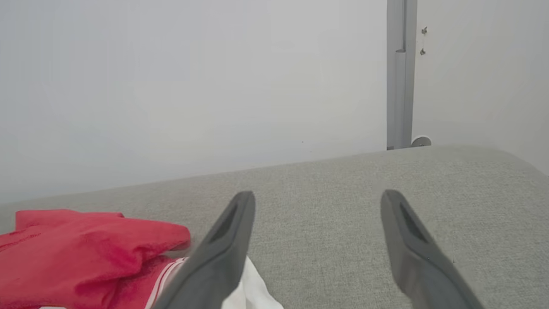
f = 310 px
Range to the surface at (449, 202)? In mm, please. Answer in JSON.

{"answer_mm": 329}

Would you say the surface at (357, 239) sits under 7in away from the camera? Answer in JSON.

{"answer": false}

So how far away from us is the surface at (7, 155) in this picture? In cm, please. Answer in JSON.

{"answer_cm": 62.4}

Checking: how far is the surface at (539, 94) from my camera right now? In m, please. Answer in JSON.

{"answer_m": 0.592}

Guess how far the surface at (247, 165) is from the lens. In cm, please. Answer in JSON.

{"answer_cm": 63.7}

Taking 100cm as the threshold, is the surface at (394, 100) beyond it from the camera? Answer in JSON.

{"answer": false}

